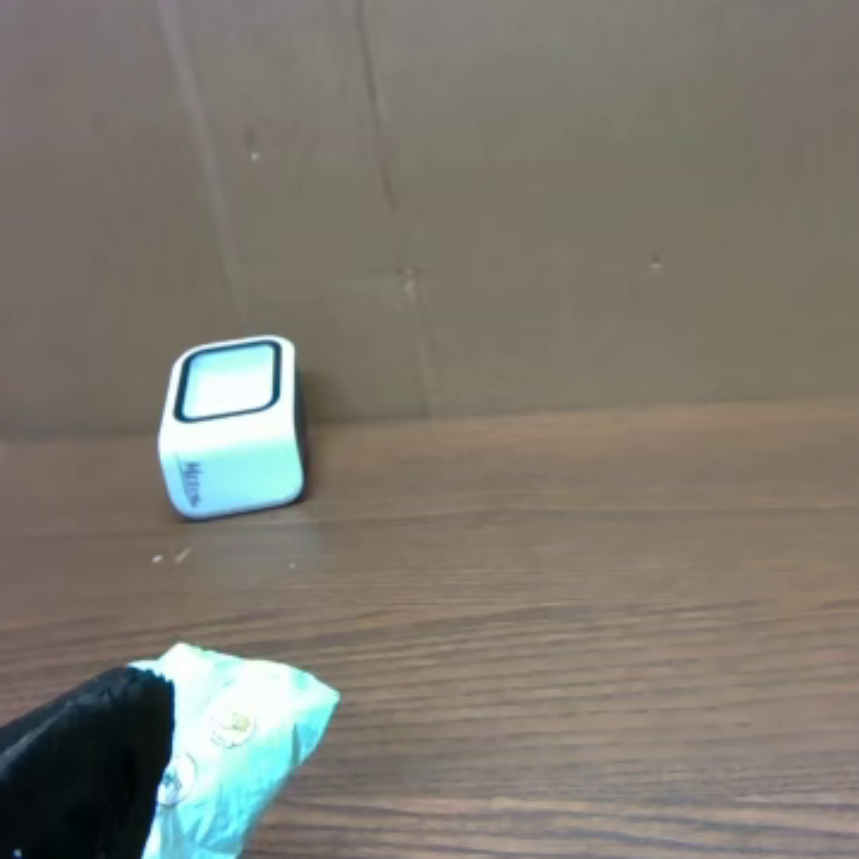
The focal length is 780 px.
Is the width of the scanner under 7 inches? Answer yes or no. yes
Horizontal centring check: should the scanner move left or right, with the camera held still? right
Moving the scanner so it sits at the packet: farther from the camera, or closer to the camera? closer
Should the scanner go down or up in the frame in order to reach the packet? down
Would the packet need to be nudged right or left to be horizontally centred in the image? right
